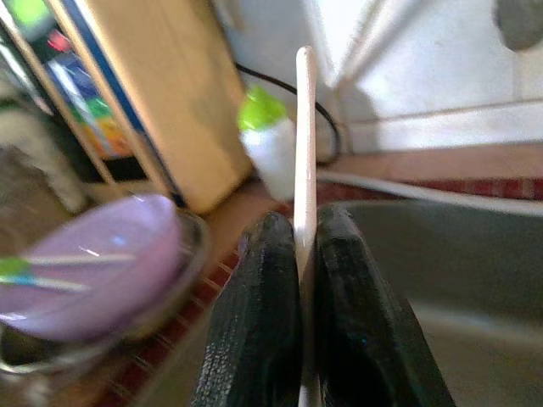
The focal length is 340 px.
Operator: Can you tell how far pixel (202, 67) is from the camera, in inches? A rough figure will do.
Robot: 13
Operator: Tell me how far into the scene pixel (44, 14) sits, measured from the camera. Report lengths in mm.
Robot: 286
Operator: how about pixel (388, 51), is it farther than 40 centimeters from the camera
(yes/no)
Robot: no
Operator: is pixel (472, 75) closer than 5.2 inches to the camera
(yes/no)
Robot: no
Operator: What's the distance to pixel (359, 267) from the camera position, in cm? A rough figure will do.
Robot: 7
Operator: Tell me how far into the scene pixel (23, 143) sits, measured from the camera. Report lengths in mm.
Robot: 395
